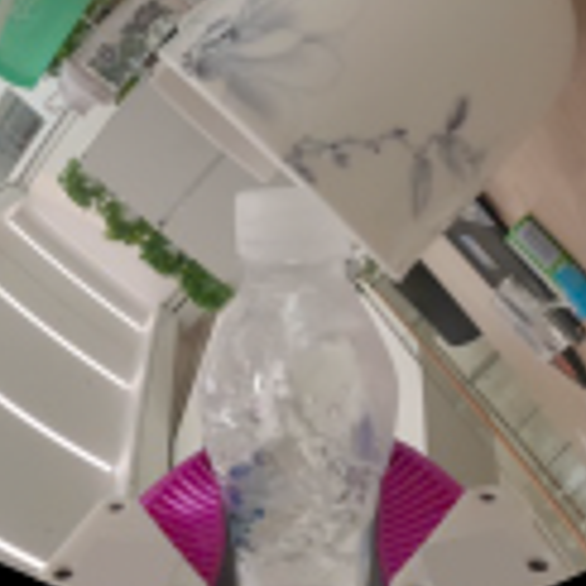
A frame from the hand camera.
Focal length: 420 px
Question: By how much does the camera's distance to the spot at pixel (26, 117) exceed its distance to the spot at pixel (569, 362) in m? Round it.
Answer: ~4.6 metres.

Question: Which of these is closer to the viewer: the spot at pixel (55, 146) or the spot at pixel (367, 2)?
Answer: The spot at pixel (367, 2).

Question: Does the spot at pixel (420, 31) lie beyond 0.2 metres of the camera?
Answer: Nope.

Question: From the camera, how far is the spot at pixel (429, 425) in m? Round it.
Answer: ~3.5 metres.

